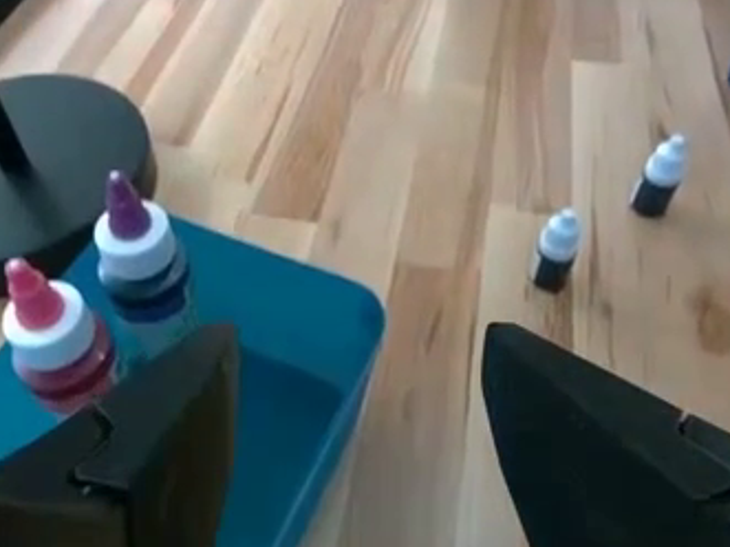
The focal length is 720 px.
Work out how far the point at (620,95) is from the point at (248,281).
[1] 0.192 m
[2] 0.613 m
[3] 0.416 m
[4] 0.283 m
[4] 0.283 m
Which is further into the scene, the point at (307,468) or the point at (188,65)?
[1] the point at (188,65)
[2] the point at (307,468)
[1] the point at (188,65)
Estimate the distance from the camera to the point at (660,215).
[1] 1.855 m
[2] 0.853 m
[3] 0.392 m
[4] 0.180 m
[3] 0.392 m
camera to the point at (248,281) distance pls
[1] 0.156 m
[2] 0.307 m
[3] 0.601 m
[2] 0.307 m
